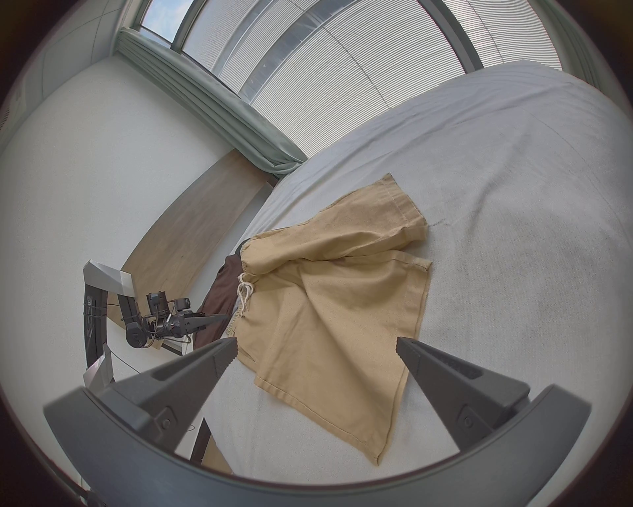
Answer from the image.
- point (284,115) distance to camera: 40.2 inches
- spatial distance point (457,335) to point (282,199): 35.4 inches
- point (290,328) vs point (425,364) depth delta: 7.3 inches
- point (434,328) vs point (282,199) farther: point (282,199)
